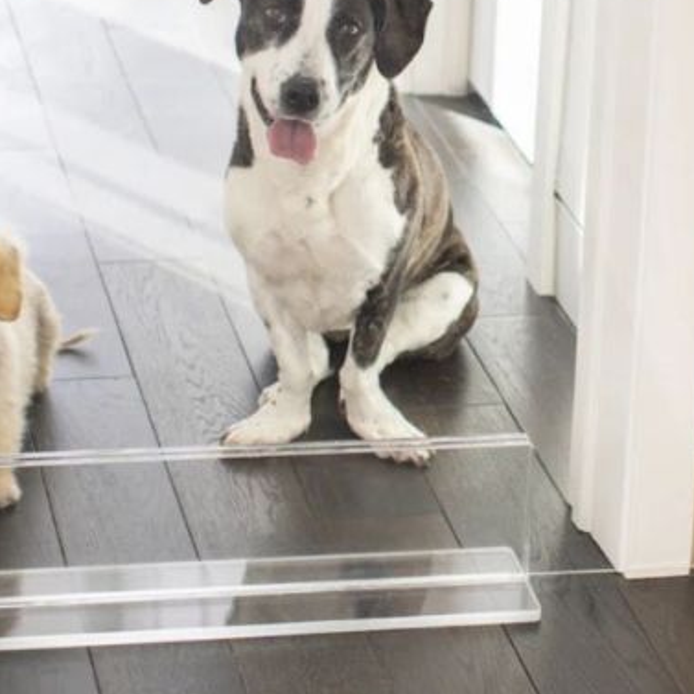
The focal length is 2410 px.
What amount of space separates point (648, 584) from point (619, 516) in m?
0.08

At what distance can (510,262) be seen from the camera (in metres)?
2.66

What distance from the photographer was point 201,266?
2.56m

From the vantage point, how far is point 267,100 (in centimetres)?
244

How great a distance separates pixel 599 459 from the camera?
2.70 meters

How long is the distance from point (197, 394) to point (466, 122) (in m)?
0.41

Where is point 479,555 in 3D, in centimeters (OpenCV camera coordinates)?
(15, 23, 267)

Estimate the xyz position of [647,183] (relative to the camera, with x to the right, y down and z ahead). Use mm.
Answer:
(313, -171, 2525)

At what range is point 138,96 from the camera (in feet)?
8.15

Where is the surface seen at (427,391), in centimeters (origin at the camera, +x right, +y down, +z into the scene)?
(9, 5, 267)

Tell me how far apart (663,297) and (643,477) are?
210mm

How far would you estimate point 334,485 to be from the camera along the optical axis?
8.70 feet

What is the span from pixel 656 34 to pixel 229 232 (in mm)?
488

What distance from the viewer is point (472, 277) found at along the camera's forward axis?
104 inches

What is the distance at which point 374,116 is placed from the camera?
248 centimetres

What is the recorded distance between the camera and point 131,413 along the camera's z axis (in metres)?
2.62

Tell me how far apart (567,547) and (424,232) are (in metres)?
0.41

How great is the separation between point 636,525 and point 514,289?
0.29 metres
